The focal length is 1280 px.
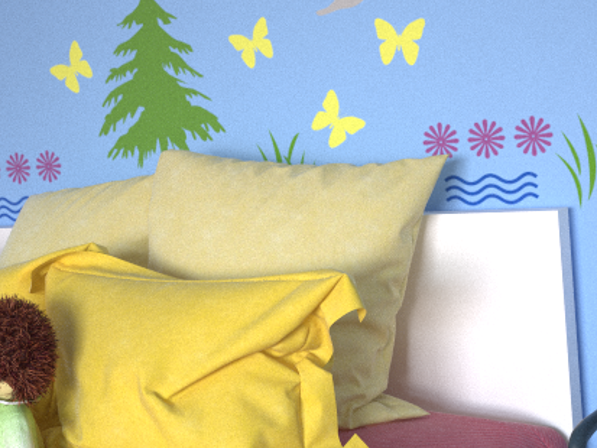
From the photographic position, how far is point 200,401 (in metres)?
1.98

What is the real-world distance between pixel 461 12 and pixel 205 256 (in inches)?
26.4

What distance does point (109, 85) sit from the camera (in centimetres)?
291

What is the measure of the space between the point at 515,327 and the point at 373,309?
11.1 inches

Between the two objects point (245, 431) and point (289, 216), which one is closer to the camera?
point (245, 431)

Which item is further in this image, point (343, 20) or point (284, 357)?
point (343, 20)

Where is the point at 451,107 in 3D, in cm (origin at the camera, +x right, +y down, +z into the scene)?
(30, -22, 246)

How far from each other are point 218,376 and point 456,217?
2.06 ft

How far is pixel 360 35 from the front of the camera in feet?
8.36

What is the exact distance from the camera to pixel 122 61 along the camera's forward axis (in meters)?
2.88

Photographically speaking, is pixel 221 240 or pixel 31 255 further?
pixel 31 255

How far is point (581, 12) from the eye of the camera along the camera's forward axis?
7.54 feet

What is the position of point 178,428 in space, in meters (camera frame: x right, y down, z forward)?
(-0.18, 0.31, 1.96)

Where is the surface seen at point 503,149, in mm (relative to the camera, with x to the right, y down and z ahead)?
(390, -142, 2416)

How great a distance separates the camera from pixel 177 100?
282 centimetres

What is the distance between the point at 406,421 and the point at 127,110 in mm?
1042

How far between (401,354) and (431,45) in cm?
60

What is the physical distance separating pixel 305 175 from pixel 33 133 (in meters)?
0.93

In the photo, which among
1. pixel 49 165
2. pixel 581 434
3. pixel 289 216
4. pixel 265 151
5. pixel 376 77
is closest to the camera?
pixel 581 434

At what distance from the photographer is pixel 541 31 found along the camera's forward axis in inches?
92.3

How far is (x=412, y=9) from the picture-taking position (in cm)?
248

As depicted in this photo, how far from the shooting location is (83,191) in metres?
2.70

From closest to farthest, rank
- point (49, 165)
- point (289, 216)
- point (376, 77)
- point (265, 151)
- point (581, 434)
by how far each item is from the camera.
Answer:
1. point (581, 434)
2. point (289, 216)
3. point (376, 77)
4. point (265, 151)
5. point (49, 165)
